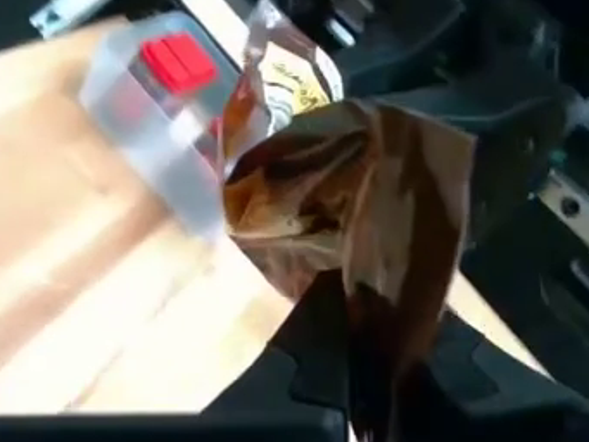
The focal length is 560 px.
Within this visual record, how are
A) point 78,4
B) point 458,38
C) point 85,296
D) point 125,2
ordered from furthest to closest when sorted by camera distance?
point 125,2, point 78,4, point 85,296, point 458,38

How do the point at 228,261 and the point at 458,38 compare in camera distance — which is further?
the point at 228,261

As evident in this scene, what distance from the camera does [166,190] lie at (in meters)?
0.463

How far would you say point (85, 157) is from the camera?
43.8cm

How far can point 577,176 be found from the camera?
0.587 ft

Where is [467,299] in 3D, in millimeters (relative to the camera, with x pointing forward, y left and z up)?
(756, -232, -105)

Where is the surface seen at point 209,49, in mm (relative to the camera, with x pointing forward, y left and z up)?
(523, 80, 162)

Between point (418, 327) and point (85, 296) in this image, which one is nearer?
point (418, 327)

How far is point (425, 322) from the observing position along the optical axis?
0.254ft

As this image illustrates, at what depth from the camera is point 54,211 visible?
0.396 meters

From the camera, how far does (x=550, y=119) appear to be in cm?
16.3

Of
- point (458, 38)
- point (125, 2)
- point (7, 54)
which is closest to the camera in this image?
point (458, 38)

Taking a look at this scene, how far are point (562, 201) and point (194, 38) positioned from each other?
14.53 inches

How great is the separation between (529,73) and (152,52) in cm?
32.2

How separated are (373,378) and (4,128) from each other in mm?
395

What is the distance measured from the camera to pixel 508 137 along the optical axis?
0.159 m

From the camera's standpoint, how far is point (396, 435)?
0.075m

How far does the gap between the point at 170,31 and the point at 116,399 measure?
1.026 feet

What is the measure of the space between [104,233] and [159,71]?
130 mm

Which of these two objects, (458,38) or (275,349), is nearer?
(275,349)

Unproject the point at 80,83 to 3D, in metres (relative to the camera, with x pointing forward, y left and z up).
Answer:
(0.472, 0.182, 0.117)

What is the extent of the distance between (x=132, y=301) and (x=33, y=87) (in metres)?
0.188

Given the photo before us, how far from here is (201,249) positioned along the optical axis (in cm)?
47.6
